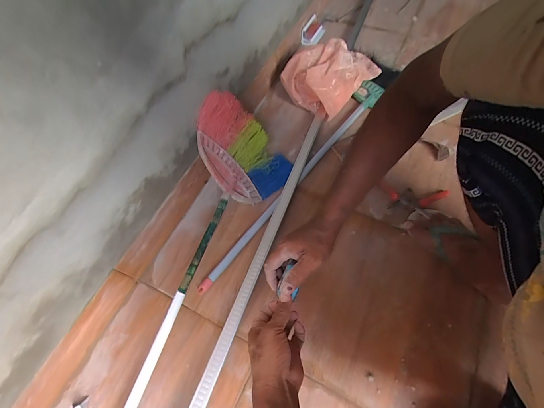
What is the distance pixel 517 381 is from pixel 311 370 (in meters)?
0.357

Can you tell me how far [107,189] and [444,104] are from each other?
1.851 feet

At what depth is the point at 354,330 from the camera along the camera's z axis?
1.966 ft

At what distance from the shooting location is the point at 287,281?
418mm

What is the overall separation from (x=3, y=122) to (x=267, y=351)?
1.440 feet

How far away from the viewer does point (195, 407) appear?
20.47 inches

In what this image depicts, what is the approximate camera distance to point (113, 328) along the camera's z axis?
2.095 ft

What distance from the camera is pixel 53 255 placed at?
456 millimetres

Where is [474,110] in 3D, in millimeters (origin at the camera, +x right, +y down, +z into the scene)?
(232, -107, 320)

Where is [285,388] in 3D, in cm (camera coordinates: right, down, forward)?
(1.7, 23.8, 35.9)

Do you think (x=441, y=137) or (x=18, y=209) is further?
(x=441, y=137)

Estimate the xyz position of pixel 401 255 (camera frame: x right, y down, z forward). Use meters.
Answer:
(0.305, 0.121, 0.655)

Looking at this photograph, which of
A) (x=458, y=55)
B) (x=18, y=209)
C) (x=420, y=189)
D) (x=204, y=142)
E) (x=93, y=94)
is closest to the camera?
(x=458, y=55)

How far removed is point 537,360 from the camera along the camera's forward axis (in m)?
0.218

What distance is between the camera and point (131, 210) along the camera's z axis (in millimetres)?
581

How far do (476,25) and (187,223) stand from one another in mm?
675

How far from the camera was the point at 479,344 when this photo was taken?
1.871 ft

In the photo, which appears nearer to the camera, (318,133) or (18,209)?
(18,209)

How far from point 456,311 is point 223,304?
50.7cm

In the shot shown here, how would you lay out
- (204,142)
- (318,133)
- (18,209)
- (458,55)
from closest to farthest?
(458,55) < (18,209) < (204,142) < (318,133)

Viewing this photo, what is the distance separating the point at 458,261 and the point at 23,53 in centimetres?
81.5

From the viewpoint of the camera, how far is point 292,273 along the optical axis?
1.363 ft

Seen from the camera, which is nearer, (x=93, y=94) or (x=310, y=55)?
(x=93, y=94)
